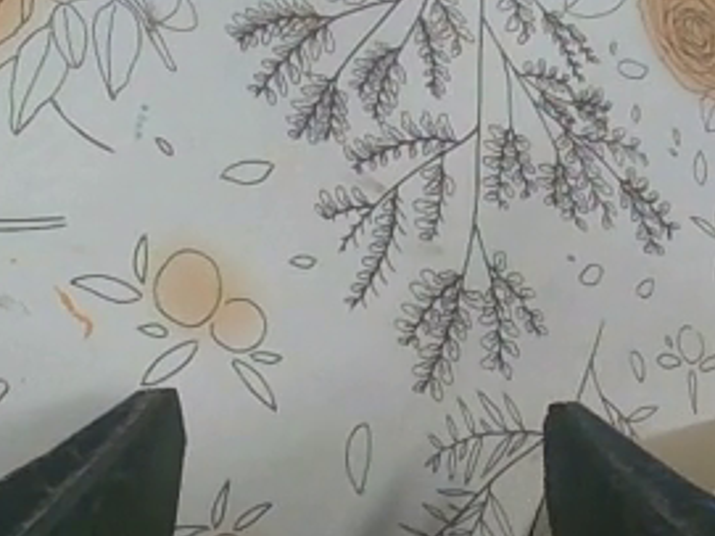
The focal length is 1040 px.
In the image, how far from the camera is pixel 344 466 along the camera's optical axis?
16.7 cm

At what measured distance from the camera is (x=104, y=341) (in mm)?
153

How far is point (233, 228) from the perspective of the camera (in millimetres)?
170

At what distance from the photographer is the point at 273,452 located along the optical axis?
0.161 meters

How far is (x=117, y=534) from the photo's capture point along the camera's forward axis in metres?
0.113

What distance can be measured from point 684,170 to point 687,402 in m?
0.055

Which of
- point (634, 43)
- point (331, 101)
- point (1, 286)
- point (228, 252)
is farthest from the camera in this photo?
point (634, 43)

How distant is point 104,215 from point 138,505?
0.172ft

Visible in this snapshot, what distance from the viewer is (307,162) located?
0.597 feet

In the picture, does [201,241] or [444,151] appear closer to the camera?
[201,241]

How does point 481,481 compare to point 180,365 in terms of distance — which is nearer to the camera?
point 180,365

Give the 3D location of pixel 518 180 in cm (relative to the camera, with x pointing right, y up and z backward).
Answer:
(3.2, 1.7, -20.8)

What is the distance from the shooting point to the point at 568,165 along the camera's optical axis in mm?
217

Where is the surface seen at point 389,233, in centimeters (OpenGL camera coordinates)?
(0.6, 0.6, -18.6)

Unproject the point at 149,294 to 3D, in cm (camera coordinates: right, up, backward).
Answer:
(-3.2, -0.4, -15.9)

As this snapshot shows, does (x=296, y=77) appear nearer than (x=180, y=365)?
No

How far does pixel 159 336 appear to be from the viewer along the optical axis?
15.8cm

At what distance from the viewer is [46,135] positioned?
158 millimetres

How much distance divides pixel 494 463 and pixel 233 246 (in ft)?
0.197

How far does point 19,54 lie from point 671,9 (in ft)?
0.529

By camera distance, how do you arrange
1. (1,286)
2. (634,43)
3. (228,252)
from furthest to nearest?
(634,43), (228,252), (1,286)

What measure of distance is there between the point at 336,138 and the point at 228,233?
30 millimetres

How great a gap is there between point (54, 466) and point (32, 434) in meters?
0.033
